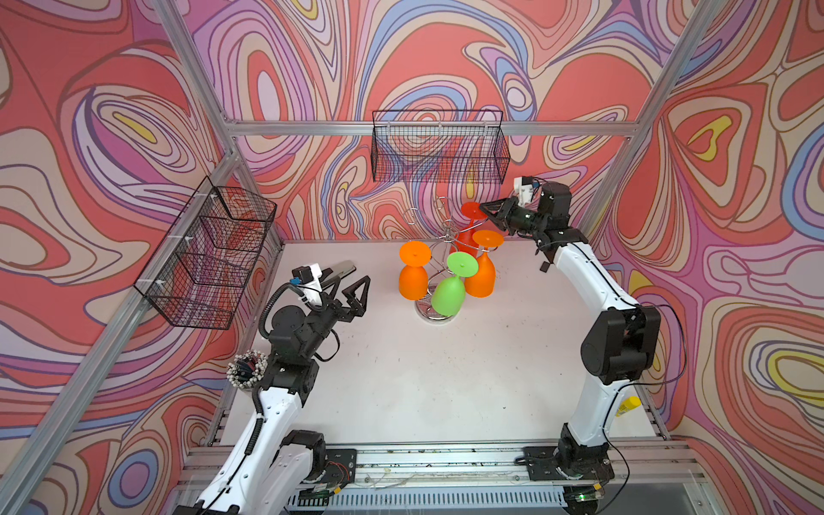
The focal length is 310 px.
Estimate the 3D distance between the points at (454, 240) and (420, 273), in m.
0.122
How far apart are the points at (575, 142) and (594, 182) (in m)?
0.187
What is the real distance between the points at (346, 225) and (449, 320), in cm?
55.2
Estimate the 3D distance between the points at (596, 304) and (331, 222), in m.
0.950
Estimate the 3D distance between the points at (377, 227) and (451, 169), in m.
0.362
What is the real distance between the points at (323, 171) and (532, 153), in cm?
69.2
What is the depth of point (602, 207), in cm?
114.1
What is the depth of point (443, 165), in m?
1.047
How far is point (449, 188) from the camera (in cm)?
111.8
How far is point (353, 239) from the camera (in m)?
1.272
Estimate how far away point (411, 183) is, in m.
1.103
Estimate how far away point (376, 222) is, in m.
1.216
